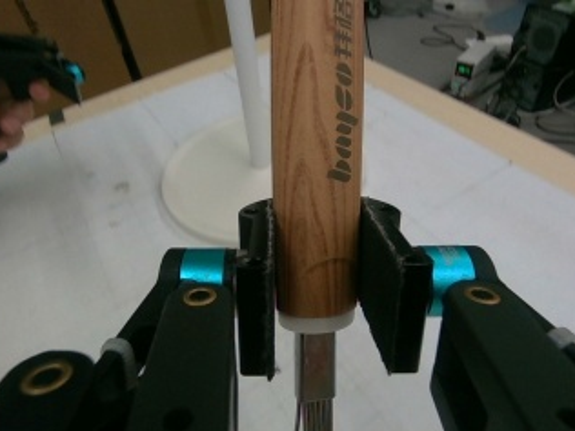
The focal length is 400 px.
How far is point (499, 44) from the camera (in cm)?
182.4
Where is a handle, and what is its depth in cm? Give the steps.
Position in the image: (315, 26)
Edge pixels: (273, 166), (359, 166)
Apparent size = 359 − 273 = 86 px
True size ≈ 2.0 cm
Distance = focal length × true size / apparent size = 400 × 2.0 / 86 = 9.3 cm
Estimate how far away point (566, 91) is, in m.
1.438
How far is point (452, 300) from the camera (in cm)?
6.7
